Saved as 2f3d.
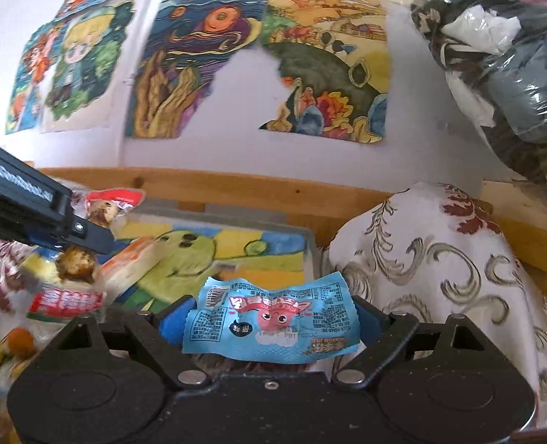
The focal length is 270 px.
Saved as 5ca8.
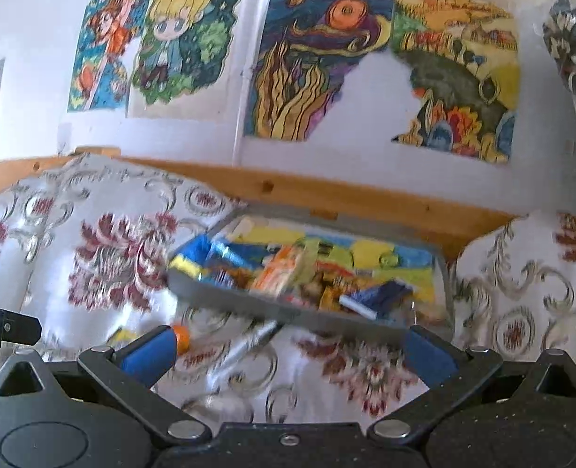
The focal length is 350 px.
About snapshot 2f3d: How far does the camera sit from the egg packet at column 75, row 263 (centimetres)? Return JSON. {"answer_cm": 15}
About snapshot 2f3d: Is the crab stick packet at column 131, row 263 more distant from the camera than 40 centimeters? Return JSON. {"answer": false}
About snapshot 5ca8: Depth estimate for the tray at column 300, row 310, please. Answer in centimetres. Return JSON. {"answer_cm": 37}
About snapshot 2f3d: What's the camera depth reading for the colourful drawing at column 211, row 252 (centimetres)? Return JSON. {"answer_cm": 38}
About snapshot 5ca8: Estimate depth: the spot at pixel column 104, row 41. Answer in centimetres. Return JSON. {"answer_cm": 73}
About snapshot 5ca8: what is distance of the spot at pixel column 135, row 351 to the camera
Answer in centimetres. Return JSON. {"answer_cm": 10}
